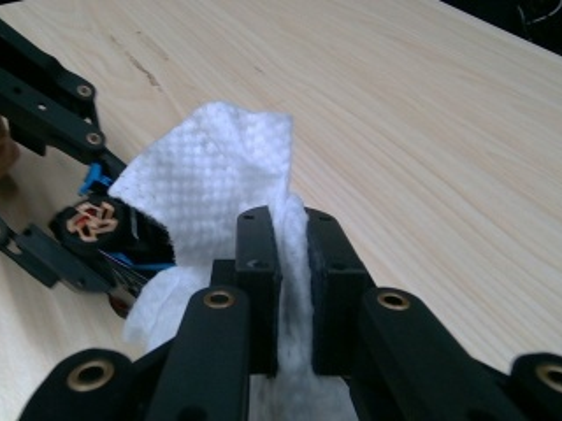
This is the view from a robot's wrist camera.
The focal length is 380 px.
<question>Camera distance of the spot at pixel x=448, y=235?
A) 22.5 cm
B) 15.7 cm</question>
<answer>A</answer>
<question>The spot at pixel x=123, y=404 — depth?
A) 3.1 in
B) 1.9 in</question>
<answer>B</answer>
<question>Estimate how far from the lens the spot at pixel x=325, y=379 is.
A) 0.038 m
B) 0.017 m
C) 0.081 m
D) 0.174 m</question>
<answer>C</answer>
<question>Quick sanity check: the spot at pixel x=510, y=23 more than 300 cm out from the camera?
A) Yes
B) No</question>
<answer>B</answer>
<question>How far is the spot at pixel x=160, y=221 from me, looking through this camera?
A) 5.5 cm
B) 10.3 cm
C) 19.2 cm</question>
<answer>B</answer>
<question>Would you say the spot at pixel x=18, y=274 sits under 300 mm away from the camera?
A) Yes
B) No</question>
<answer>A</answer>
